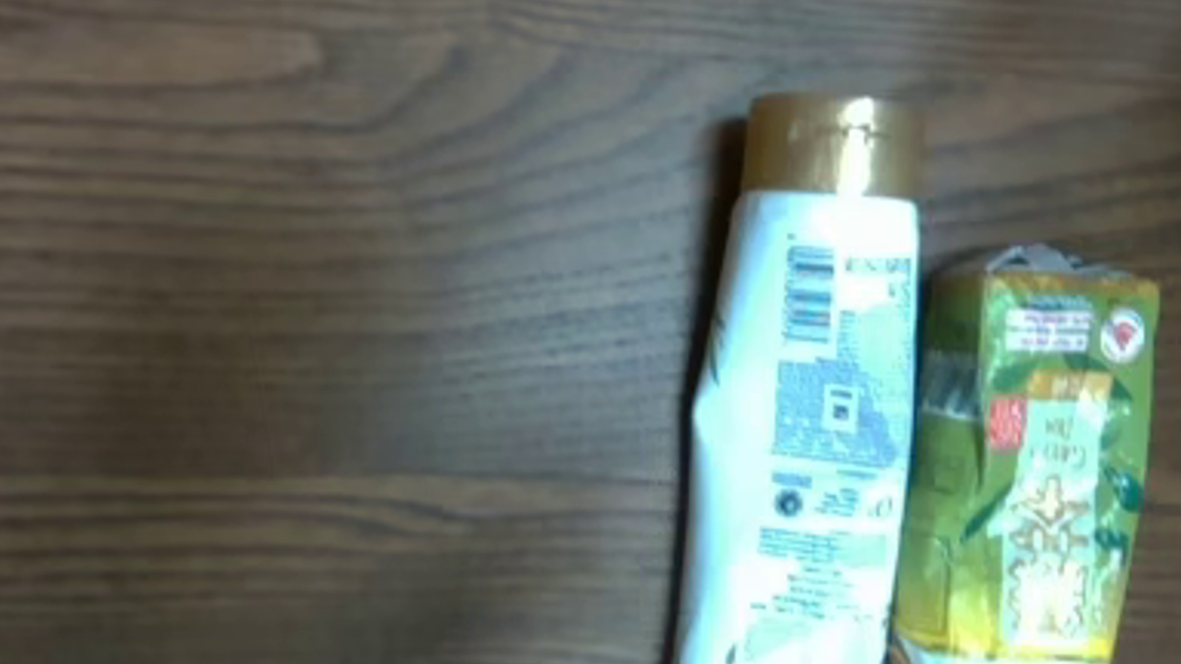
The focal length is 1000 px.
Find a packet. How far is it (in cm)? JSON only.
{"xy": [1025, 493], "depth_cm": 25.9}
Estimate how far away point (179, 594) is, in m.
0.28
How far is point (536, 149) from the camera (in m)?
0.28
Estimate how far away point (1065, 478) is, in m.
0.27
